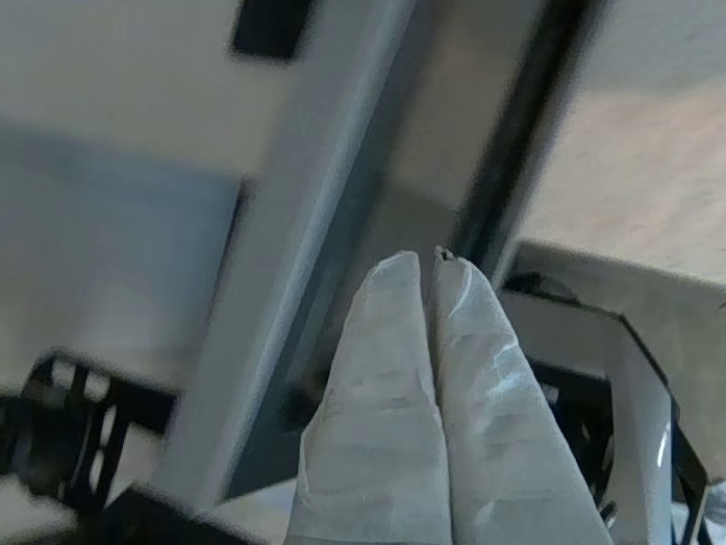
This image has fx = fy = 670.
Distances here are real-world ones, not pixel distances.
Input: How far apart, point to point, are pixel (23, 14) and pixel (184, 91)?
Output: 238 millimetres
Input: Next: pixel (23, 14) or pixel (562, 294), which is closer to the camera?
Output: pixel (23, 14)
Input: Estimate the real-world distance between pixel (76, 270) and pixel (614, 455).
Output: 918 millimetres
Input: Depth to pixel (690, 270), please.
Output: 440 millimetres
